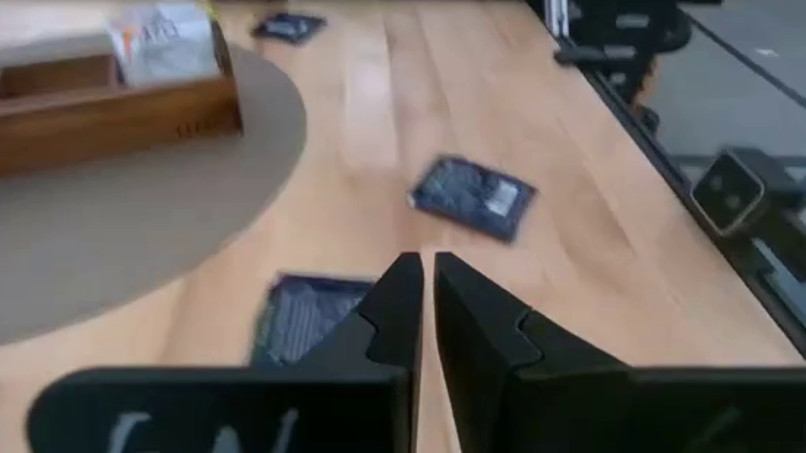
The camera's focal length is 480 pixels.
The left-right offset of the dark navy square tea sachet at (x=464, y=192) with respect to the end effector is 43 mm right.
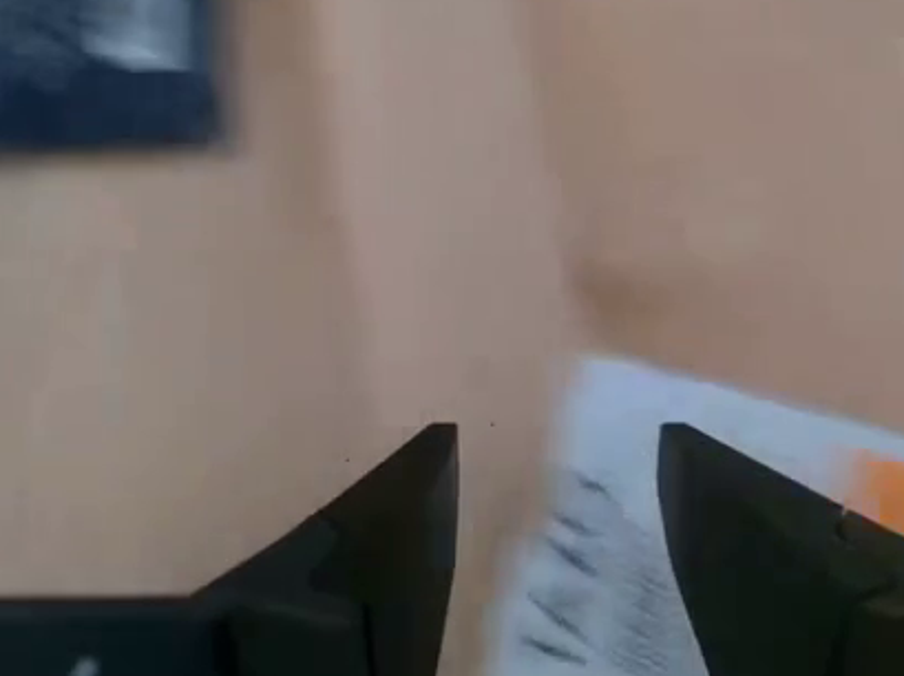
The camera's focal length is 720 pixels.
The left-right offset of the dark navy square tea sachet with respect to the end effector is 104 mm left.
